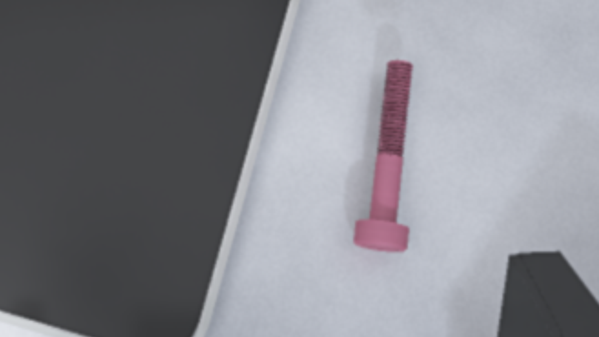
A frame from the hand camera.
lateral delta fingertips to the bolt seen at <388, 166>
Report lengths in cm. right 3.6 cm
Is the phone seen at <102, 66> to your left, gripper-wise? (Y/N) Y
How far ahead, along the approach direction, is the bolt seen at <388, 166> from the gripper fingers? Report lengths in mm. roughly 57 mm
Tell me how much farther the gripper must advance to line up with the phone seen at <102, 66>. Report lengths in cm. roughly 7.0 cm
